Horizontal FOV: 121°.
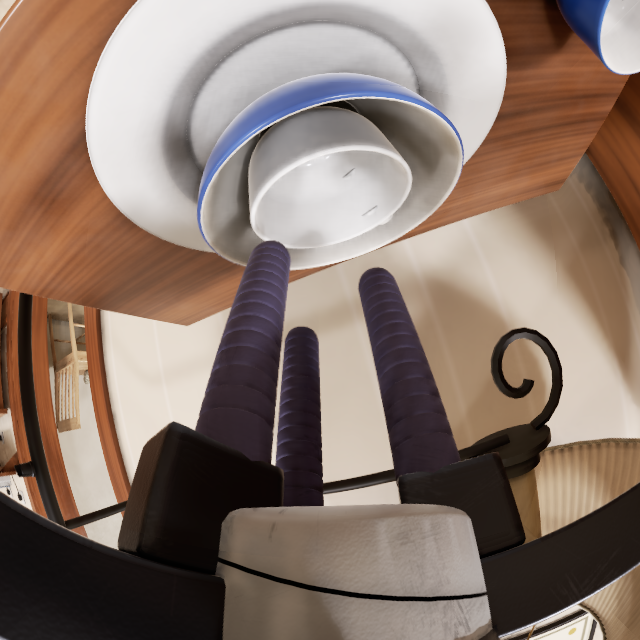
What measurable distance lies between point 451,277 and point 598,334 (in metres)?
0.315

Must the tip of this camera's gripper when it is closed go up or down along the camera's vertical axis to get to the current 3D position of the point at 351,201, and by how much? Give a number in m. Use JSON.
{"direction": "up", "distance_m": 0.064}

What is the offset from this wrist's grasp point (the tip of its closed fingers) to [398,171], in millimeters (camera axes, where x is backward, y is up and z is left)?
(-7, 66, -44)

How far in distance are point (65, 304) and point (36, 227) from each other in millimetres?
2163

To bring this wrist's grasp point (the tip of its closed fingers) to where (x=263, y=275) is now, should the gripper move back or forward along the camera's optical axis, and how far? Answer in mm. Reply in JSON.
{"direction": "back", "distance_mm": 45}

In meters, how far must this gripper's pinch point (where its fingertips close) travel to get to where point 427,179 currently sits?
0.111

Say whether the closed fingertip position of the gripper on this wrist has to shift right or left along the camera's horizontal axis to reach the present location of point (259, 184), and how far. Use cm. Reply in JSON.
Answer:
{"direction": "left", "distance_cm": 2.5}

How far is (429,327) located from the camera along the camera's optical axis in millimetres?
493

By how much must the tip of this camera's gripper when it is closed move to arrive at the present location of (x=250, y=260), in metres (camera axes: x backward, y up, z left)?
(0.032, 0.007, 0.024)

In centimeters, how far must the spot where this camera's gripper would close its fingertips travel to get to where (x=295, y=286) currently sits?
44.3

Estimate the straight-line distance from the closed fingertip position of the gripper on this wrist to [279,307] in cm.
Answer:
5.3

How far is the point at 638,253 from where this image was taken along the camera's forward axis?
1.200 ft

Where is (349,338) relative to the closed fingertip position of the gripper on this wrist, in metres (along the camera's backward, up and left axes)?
(-0.393, -0.047, -0.054)

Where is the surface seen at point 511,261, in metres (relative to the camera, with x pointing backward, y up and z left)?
(-0.461, 0.105, -0.342)

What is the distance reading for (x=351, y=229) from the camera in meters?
0.190

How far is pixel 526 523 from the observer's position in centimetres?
20.2

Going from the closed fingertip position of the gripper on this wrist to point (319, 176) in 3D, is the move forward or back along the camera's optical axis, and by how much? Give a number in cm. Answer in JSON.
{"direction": "forward", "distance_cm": 4.8}

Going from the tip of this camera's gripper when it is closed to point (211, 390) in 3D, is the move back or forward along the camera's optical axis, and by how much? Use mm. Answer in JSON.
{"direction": "back", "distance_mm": 79}

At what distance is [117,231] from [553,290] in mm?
630

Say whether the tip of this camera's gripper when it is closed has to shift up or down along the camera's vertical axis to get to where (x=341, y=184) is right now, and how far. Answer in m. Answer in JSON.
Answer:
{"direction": "up", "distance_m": 0.077}
